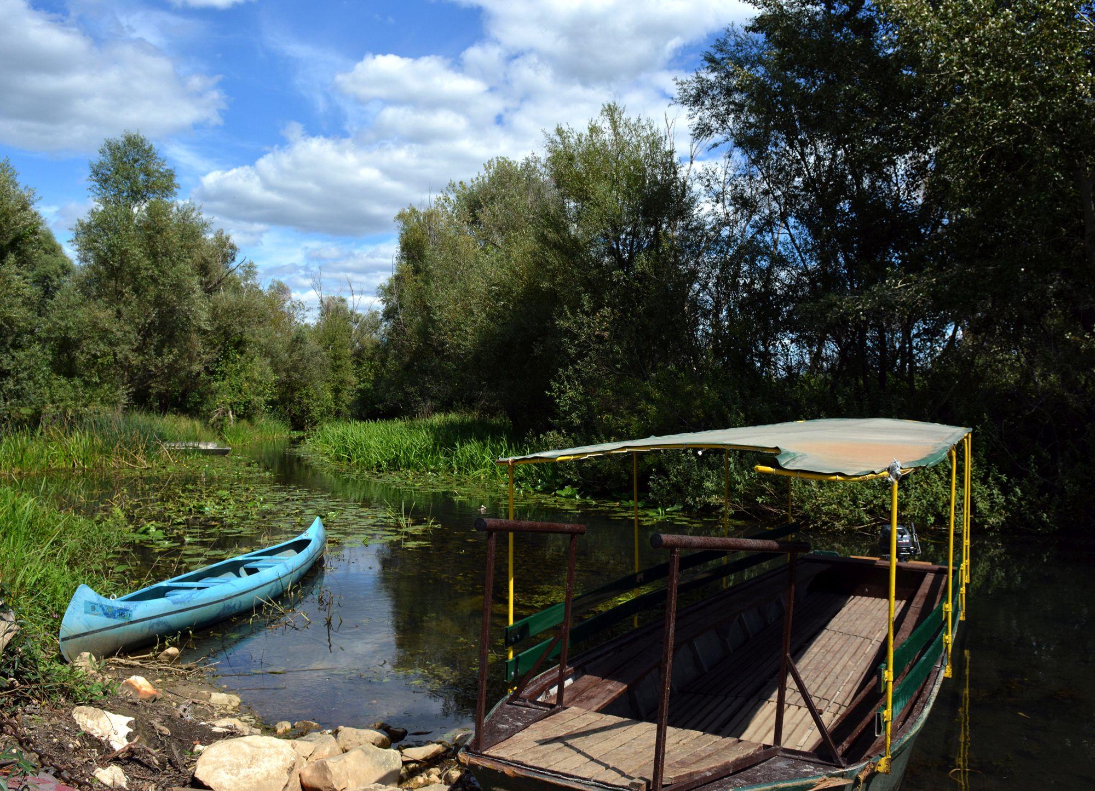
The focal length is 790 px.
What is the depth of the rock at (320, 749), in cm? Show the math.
Edges: (296, 751), (336, 740)
True size ~ 28.1 cm
Size in pixels = sqrt((336 - 296)**2 + (751 - 740)**2) = 41 px
Depth = focal length * true size / size in pixels = 790 * 28.1 / 41 = 541.4 cm
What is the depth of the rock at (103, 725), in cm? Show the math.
Edges: (72, 714), (132, 731)
True size ~ 39.8 cm
Size in pixels = sqrt((132 - 72)**2 + (731 - 714)**2) = 62 px
Depth = focal length * true size / size in pixels = 790 * 39.8 / 62 = 507.1 cm
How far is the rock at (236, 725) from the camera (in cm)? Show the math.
Edges: (211, 724), (260, 731)
True size ~ 37.0 cm
Size in pixels = sqrt((260 - 211)**2 + (731 - 724)**2) = 49 px
Depth = focal length * true size / size in pixels = 790 * 37.0 / 49 = 596.5 cm
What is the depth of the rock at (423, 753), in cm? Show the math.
Edges: (401, 757), (446, 748)
True size ~ 32.2 cm
Size in pixels = sqrt((446 - 401)**2 + (757 - 748)**2) = 46 px
Depth = focal length * true size / size in pixels = 790 * 32.2 / 46 = 553.0 cm
